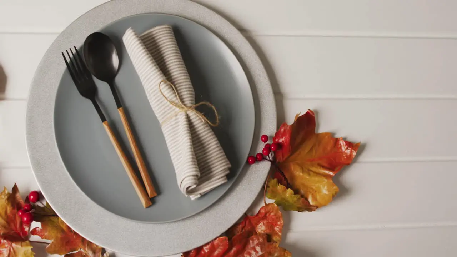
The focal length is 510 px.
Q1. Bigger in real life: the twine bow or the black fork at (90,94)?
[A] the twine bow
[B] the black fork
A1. B

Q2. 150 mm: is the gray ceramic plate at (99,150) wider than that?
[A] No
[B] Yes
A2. B

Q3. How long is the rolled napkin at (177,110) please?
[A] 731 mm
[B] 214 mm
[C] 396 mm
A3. B

